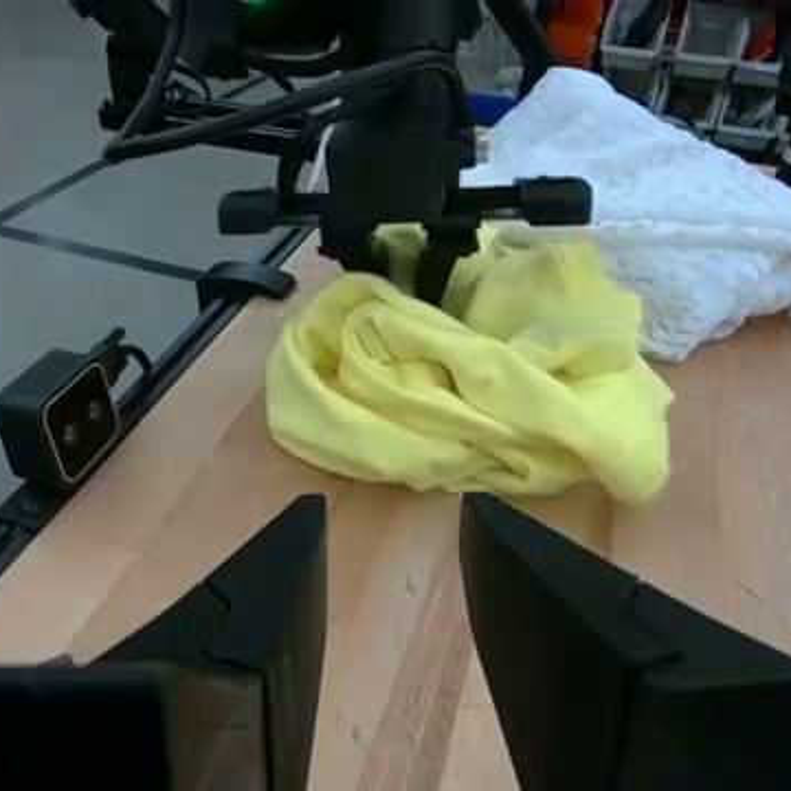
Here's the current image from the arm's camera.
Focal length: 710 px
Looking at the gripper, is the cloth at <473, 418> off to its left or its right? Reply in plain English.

Should be right.

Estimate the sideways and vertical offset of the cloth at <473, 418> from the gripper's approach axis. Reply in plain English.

Move the gripper 0.056 m right and 0.062 m down.

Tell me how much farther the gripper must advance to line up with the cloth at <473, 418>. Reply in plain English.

It's 0.193 m.

